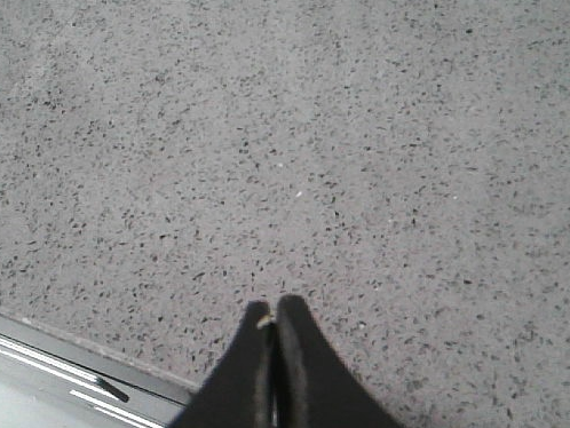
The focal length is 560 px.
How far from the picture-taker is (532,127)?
0.26 m

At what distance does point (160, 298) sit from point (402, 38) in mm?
185

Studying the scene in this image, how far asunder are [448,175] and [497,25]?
102mm

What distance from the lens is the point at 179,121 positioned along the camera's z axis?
292 mm

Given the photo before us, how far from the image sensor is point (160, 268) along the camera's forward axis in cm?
24.7

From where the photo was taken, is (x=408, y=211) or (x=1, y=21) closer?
(x=408, y=211)

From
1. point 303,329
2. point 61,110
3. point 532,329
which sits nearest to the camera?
point 303,329

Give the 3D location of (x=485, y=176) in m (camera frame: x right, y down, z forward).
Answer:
(0.088, -0.016, 0.250)

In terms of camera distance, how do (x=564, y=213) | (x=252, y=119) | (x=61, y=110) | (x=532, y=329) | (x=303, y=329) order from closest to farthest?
(x=303, y=329) → (x=532, y=329) → (x=564, y=213) → (x=252, y=119) → (x=61, y=110)

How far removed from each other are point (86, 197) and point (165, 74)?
8.5 centimetres

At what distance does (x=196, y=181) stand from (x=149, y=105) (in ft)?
0.20

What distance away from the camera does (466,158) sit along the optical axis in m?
0.26

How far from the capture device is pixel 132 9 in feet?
1.14

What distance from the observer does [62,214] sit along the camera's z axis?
0.883ft

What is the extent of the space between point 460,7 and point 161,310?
22.5 cm

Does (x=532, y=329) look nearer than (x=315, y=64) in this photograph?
Yes

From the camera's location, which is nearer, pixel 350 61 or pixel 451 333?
pixel 451 333

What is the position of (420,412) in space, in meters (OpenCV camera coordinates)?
(0.047, 0.069, 0.203)

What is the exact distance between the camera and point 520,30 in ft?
0.96

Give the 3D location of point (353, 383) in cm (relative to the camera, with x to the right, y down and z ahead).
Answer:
(1.0, 2.4, 8.3)

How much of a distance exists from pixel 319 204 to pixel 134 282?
0.289 ft

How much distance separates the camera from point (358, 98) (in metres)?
0.28

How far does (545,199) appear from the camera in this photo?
0.24 m
